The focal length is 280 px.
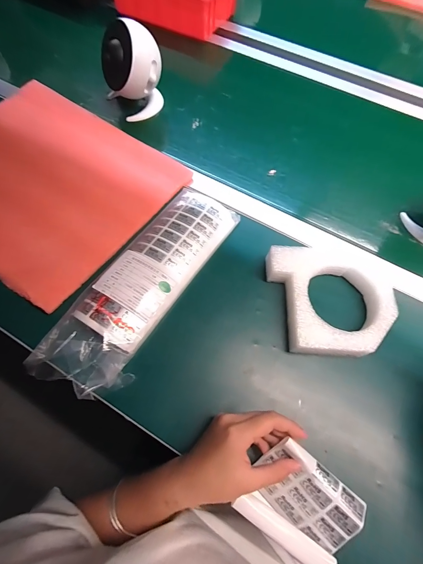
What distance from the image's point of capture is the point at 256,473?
27.0 cm

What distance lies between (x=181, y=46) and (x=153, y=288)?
0.665 m

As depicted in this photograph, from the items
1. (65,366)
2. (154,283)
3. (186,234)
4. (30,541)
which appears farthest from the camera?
(186,234)

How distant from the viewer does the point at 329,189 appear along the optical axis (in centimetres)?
51.0

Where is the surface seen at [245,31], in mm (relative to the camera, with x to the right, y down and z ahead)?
(94, -696, 766)

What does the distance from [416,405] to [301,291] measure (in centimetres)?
21.3

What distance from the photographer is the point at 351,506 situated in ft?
0.906

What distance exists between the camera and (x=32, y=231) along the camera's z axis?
47.2 cm

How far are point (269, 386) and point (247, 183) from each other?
0.341 metres

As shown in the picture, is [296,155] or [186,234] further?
[296,155]

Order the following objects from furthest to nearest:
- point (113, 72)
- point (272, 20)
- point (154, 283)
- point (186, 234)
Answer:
point (272, 20) > point (113, 72) > point (186, 234) > point (154, 283)

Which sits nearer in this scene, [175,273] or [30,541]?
[30,541]

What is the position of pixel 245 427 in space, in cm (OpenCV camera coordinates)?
(3.4, 14.3, 27.2)

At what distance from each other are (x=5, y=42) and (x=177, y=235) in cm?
78.5

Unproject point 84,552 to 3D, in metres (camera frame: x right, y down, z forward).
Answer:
(-0.123, 0.262, 0.267)

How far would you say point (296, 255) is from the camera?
40.0 cm

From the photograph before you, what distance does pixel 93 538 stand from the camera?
0.286 metres

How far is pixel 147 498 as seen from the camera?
289 millimetres

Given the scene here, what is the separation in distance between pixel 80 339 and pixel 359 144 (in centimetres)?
65.0

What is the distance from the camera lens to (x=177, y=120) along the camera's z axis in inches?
23.03

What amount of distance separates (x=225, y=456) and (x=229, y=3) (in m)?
1.014

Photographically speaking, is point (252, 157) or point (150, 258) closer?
point (150, 258)

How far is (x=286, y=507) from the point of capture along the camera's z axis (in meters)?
0.290
